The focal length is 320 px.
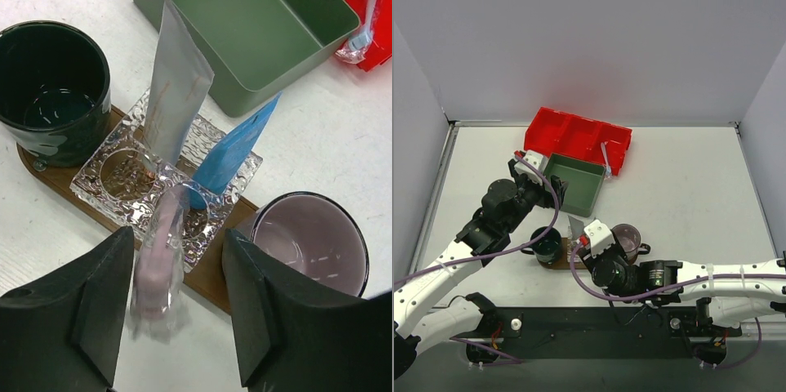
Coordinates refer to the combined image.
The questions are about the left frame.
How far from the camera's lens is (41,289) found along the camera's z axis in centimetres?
7.5

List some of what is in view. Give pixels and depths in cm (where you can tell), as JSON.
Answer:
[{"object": "white tube", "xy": [172, 90], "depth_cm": 17.4}, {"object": "tray", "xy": [211, 282], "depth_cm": 29.0}, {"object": "blue tube", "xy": [230, 151], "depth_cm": 17.4}, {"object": "glass holder", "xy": [120, 176]}, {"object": "green box", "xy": [267, 41], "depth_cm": 40.8}]

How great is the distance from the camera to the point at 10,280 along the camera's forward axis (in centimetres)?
27.9

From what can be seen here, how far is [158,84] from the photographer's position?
0.602 feet

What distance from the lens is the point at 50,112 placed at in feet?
0.957

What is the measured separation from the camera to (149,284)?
0.150 meters

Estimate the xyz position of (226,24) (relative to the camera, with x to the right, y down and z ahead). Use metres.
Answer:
(0.037, -0.215, 0.402)

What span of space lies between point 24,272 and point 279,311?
0.280 m

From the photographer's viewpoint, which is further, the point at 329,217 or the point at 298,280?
the point at 329,217

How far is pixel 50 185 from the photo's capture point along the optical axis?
284 mm

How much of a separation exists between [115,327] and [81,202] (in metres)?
0.193

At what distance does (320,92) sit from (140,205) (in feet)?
0.997

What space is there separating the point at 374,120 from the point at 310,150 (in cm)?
10.7

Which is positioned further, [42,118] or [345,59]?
[345,59]

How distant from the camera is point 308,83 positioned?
407 mm

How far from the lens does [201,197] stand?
22.3cm

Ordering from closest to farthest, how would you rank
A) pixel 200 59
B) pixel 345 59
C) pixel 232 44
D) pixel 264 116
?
pixel 200 59
pixel 264 116
pixel 345 59
pixel 232 44

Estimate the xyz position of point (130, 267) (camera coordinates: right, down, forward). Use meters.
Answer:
(-0.028, 0.031, 0.138)
